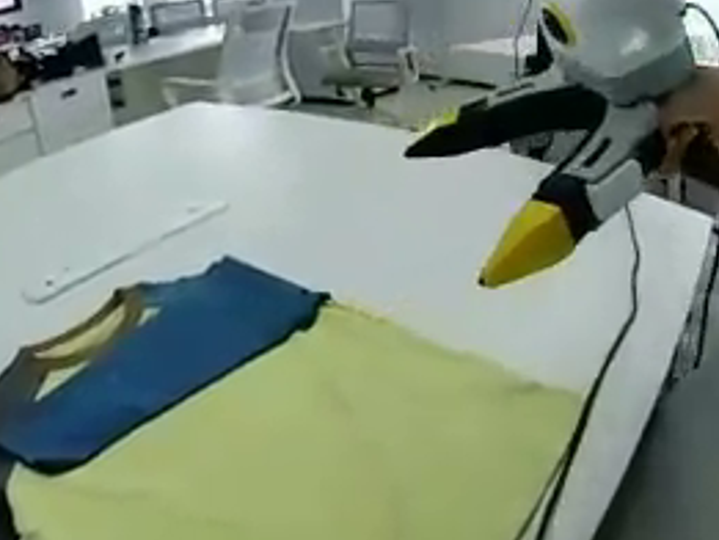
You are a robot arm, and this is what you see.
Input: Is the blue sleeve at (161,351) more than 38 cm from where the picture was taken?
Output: Yes
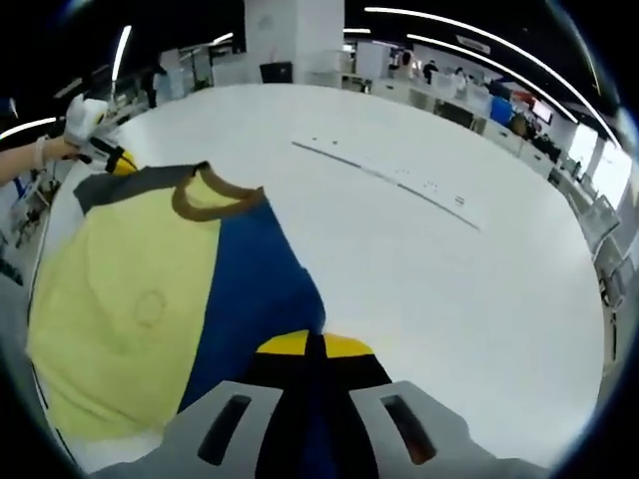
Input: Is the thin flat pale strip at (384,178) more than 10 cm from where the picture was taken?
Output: Yes
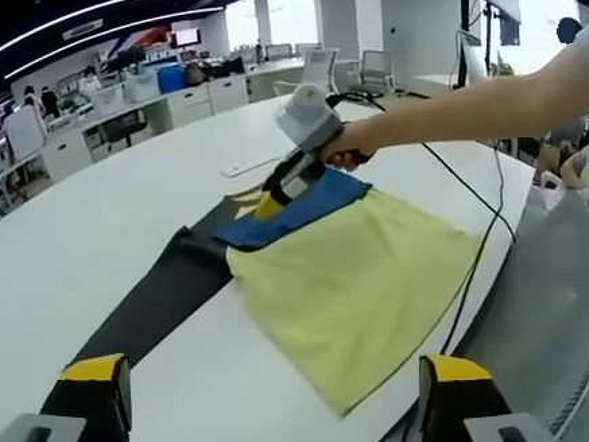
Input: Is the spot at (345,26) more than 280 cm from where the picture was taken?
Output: Yes
